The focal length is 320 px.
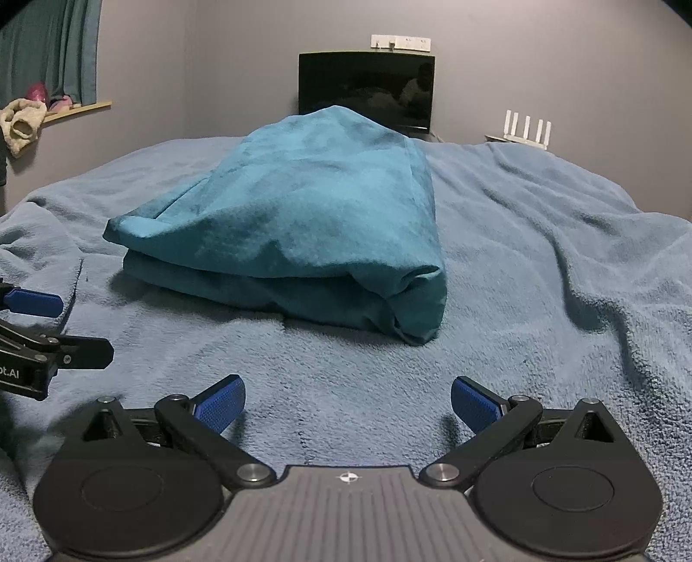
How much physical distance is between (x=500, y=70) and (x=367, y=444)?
1.816 metres

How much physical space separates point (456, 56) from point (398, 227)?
5.442 ft

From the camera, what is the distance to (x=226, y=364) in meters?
0.234

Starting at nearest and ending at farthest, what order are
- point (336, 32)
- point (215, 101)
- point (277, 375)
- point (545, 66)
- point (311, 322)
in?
point (277, 375), point (311, 322), point (545, 66), point (336, 32), point (215, 101)

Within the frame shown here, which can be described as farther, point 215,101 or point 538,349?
point 215,101

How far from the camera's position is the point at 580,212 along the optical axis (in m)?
0.457

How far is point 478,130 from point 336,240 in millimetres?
1609

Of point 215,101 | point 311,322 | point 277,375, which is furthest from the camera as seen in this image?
point 215,101

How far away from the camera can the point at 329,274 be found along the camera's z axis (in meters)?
0.245

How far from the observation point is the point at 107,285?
0.310 metres

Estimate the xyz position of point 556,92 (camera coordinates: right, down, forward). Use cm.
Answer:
(109.4, -109.8, 115.6)

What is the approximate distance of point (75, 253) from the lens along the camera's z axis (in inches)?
12.96

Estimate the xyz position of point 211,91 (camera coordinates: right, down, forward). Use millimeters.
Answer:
(-921, -1430, 1702)

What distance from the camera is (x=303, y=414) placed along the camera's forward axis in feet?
0.673

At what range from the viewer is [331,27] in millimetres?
1332

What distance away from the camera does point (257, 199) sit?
251 mm

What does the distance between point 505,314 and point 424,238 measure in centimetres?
11.9

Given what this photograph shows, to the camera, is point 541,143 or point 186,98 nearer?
point 541,143

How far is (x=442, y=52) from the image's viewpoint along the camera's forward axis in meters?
1.258

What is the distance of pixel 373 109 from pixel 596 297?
59.85 inches

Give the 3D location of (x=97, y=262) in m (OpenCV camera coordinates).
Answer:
(-0.342, -0.054, 0.342)

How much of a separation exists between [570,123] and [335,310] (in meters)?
1.789

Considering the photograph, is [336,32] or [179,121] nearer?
[336,32]
